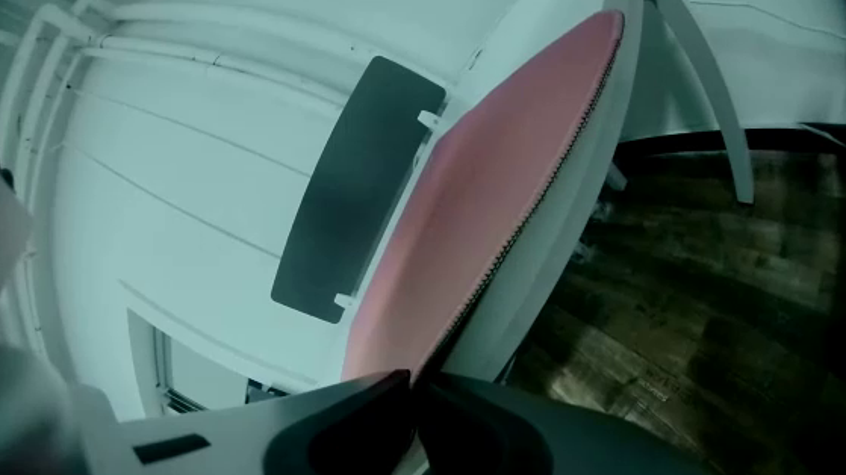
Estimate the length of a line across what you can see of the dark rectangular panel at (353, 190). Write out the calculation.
Real size ≈ 23.9 cm
Endpoints: (314, 172), (392, 208)
Size in pixels = √((392 - 314)² + (208 - 172)²) = 86 px
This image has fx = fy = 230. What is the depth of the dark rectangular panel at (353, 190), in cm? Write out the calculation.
Depth = focal length · real size / size in pixels = 230 · 23.9 / 86 = 63.9 cm
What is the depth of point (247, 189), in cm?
60.3
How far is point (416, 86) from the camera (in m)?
0.563
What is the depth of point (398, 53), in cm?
55.0
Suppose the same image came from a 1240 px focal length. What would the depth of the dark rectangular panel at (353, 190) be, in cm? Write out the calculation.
Depth = focal length · real size / size in pixels = 1240 · 23.9 / 86 = 344.6 cm
